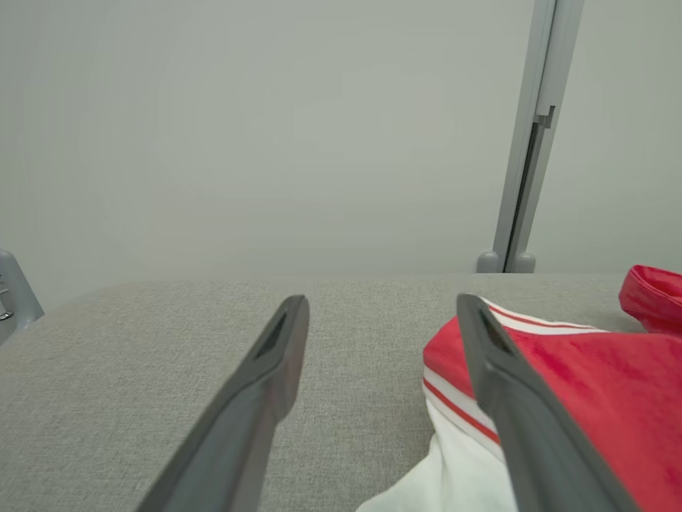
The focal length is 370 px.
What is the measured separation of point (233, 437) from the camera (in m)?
0.065

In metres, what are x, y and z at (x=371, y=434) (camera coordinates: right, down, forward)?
(0.018, 0.104, 0.210)

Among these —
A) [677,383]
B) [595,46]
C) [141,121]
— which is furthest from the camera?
[141,121]

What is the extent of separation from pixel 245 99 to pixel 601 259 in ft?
2.361

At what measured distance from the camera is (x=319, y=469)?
194 millimetres

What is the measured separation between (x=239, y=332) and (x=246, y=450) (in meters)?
0.260

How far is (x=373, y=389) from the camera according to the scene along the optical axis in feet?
0.790

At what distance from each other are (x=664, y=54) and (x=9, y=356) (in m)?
0.891

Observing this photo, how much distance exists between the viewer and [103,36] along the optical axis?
2.026ft

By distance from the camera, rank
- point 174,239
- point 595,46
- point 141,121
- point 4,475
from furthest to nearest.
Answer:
point 174,239
point 141,121
point 595,46
point 4,475

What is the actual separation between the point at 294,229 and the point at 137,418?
1.684 feet

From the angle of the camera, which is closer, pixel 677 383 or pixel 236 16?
pixel 677 383

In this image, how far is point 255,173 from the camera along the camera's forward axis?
2.260 ft

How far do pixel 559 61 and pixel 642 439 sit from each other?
606 mm

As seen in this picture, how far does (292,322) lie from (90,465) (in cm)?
20.3

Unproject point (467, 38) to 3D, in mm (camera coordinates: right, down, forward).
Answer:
(193, -332, 557)

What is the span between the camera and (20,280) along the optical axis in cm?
83.7

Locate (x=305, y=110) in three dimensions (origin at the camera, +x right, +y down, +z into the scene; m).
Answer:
(-0.056, -0.237, 0.633)

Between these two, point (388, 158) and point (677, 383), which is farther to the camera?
point (388, 158)

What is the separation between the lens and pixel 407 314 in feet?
1.054

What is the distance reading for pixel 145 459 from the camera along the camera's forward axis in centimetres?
21.2

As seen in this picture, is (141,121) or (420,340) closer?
(420,340)

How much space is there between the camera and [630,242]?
25.69 inches
